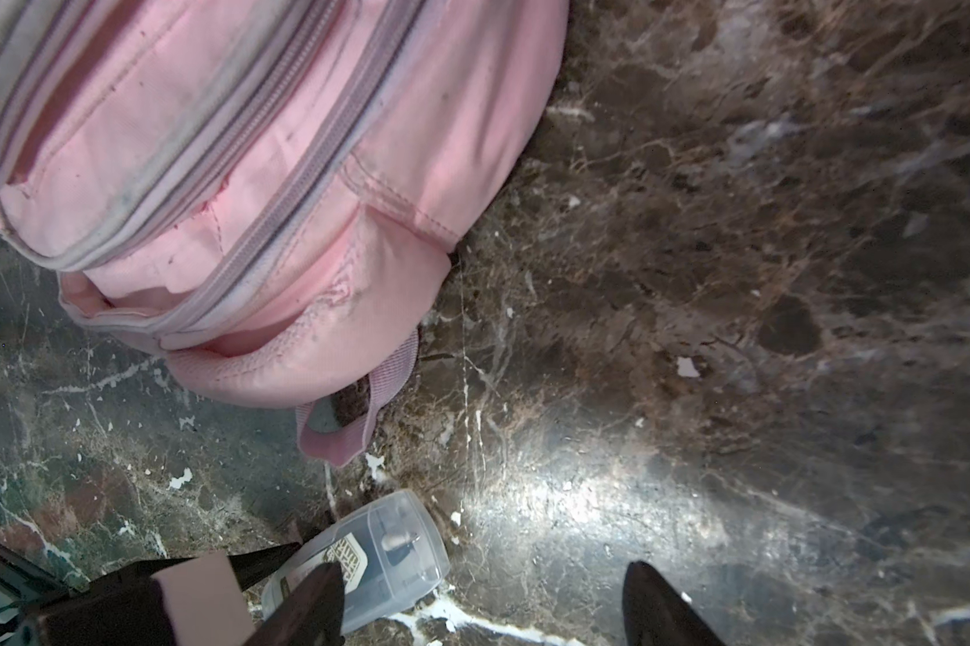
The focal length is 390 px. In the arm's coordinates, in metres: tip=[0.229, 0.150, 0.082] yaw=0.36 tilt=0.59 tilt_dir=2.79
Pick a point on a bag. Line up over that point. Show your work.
Bag: pixel (246, 165)
Going straight down, the gripper lands at: (555, 476)
Error right in the picture ≈ -0.093 m
Error up in the picture ≈ 0.109 m
Picture right, in the arm's axes = (cos(yaw), sin(yaw)) = (cos(0.36), sin(0.36)) = (0.936, 0.352)
Picture up, in the arm's axes = (-sin(yaw), cos(yaw)) = (-0.352, 0.936)
Move = error right · picture right + error up · picture up = -0.093 · (0.936, 0.352) + 0.109 · (-0.352, 0.936) = (-0.125, 0.069) m
New position = tip + move = (0.229, 0.150) + (-0.125, 0.069) = (0.104, 0.219) m
Length of the move = √((-0.125)² + 0.069²) = 0.143 m
Lined up to begin with (within 0.02 m)? 0.143 ≥ 0.02, so no
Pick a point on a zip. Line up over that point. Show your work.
Zip: pixel (281, 218)
Going straight down, the gripper lands at: (555, 476)
Error right in the picture ≈ -0.074 m
Error up in the picture ≈ 0.090 m
Picture right, in the arm's axes = (cos(yaw), sin(yaw)) = (cos(0.36), sin(0.36)) = (0.936, 0.352)
Picture up, in the arm's axes = (-sin(yaw), cos(yaw)) = (-0.352, 0.936)
Move = error right · picture right + error up · picture up = -0.074 · (0.936, 0.352) + 0.090 · (-0.352, 0.936) = (-0.101, 0.058) m
New position = tip + move = (0.229, 0.150) + (-0.101, 0.058) = (0.128, 0.208) m
Length of the move = √((-0.101)² + 0.058²) = 0.116 m
Lined up to begin with (within 0.02 m)? 0.116 ≥ 0.02, so no
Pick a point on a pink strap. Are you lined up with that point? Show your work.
Pink strap: pixel (339, 445)
Going straight down, the gripper lands at: (555, 476)
Error right in the picture ≈ -0.103 m
Error up in the picture ≈ 0.002 m
Picture right, in the arm's axes = (cos(yaw), sin(yaw)) = (cos(0.36), sin(0.36)) = (0.936, 0.352)
Picture up, in the arm's axes = (-sin(yaw), cos(yaw)) = (-0.352, 0.936)
Move = error right · picture right + error up · picture up = -0.103 · (0.936, 0.352) + 0.002 · (-0.352, 0.936) = (-0.097, -0.034) m
New position = tip + move = (0.229, 0.150) + (-0.097, -0.034) = (0.132, 0.116) m
Length of the move = √((-0.097)² + (-0.034)²) = 0.103 m
Lined up (within 0.02 m)? 0.103 ≥ 0.02, so no
